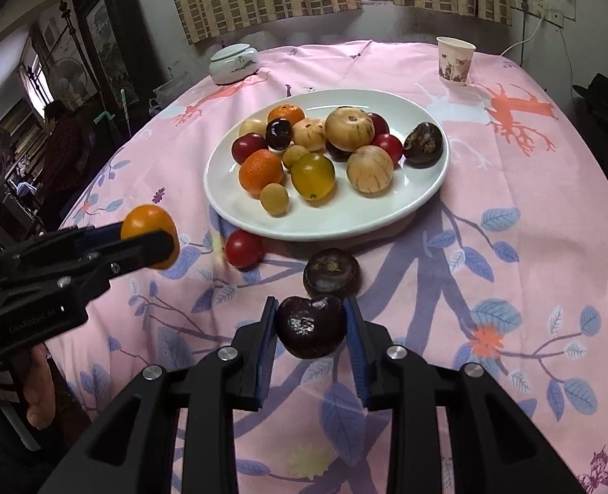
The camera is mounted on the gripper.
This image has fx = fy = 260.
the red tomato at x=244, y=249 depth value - 20.3 centimetres
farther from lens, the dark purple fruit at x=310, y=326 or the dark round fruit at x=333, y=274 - the dark round fruit
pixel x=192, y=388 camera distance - 6.3 centimetres
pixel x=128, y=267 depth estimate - 10.9 centimetres
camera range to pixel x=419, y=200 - 17.4 centimetres
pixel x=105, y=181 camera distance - 38.9 centimetres
